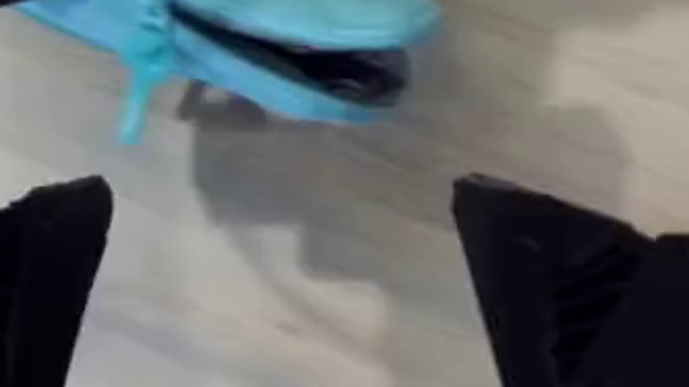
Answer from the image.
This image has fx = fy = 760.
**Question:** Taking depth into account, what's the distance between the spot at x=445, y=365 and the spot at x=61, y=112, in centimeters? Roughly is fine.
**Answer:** ~22 cm

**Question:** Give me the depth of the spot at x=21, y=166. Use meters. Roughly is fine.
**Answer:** ~0.36 m

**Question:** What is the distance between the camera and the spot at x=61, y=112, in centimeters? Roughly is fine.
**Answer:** ~35 cm

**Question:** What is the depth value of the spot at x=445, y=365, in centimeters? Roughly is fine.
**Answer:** ~38 cm

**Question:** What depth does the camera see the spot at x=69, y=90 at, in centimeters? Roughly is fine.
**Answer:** ~35 cm

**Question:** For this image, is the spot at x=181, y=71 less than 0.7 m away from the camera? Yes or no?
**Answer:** yes

